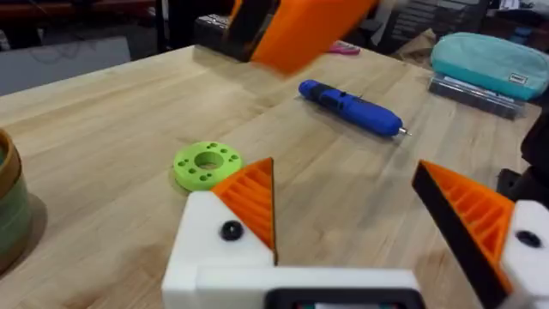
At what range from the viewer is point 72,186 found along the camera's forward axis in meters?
0.367

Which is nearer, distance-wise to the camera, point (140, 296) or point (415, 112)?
point (140, 296)

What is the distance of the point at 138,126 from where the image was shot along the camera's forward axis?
1.570ft

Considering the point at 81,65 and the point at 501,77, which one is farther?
the point at 81,65

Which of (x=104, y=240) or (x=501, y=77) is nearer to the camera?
(x=104, y=240)

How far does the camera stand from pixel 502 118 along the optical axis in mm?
676

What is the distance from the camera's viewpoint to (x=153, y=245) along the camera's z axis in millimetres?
321

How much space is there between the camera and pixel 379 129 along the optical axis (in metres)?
0.531

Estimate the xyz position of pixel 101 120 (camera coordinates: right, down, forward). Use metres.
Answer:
(-0.261, -0.057, 0.478)

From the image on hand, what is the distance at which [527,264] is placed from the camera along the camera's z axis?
102 mm

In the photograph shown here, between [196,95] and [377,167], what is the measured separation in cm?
34.3

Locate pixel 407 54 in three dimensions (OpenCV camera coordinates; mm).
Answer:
(649, -493, 1493)

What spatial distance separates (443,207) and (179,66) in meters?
0.631

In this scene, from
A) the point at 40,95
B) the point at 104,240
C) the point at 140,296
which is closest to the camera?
the point at 140,296

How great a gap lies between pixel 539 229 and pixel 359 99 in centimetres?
46.6

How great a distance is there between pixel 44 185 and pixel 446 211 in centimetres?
40.9

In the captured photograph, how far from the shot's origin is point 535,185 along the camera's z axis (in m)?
0.370

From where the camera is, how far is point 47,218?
0.329 m

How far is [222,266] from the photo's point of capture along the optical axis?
0.137 metres

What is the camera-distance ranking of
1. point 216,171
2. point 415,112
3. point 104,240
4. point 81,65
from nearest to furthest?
point 104,240 → point 216,171 → point 415,112 → point 81,65

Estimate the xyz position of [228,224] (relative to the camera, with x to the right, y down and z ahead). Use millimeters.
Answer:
(-22, 35, 162)

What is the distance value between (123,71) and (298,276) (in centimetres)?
61.4

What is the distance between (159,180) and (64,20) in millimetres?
1223
